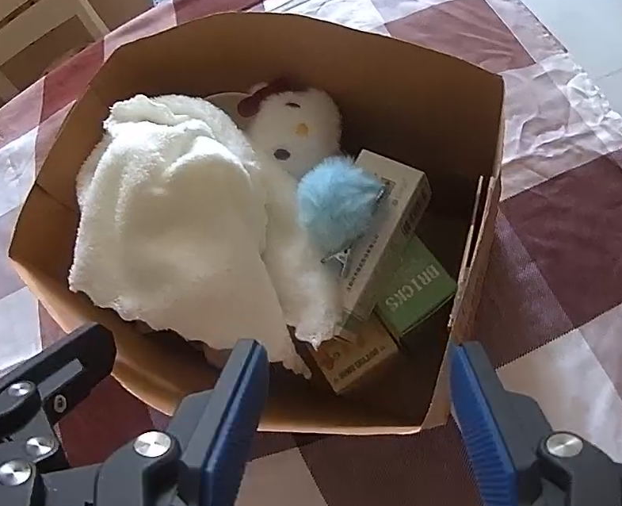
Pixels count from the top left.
The straight-line distance between the spot at column 270, row 497 and the white plush seen at column 299, row 130 is 9 inches.
The white plush seen at column 299, row 130 sits 10 inches from the camera.
The small cartons seen at column 406, row 285 sits 10 inches from the camera.
In this photo, of the spot at column 452, row 198 and the spot at column 17, row 359, the one closer to the camera is the spot at column 452, row 198.
